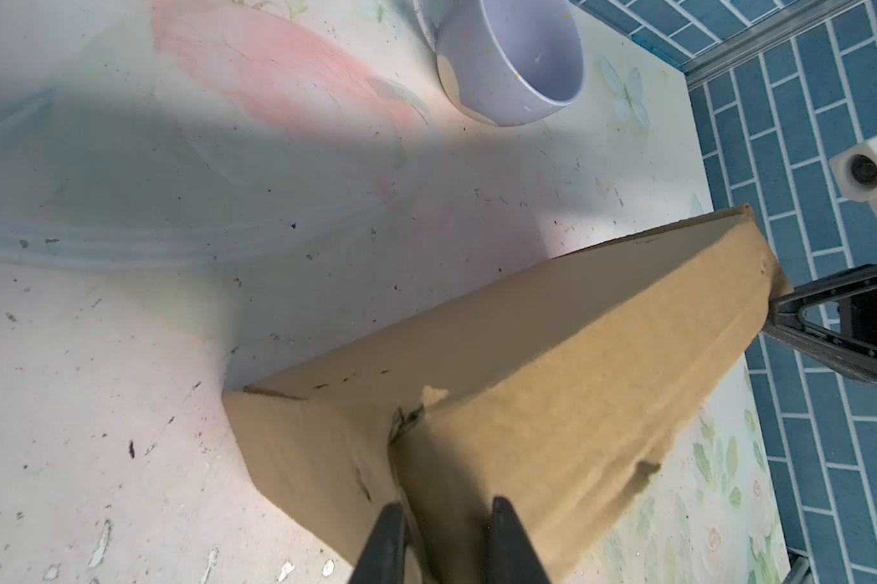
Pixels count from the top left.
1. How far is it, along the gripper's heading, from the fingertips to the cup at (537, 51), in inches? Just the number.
13.3
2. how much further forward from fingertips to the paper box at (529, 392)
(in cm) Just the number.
1.9
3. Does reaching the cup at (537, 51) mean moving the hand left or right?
right
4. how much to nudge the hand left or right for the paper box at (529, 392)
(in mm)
right by 21
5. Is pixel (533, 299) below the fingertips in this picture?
no
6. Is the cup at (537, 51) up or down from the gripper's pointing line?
up
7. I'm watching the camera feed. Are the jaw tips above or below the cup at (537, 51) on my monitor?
below
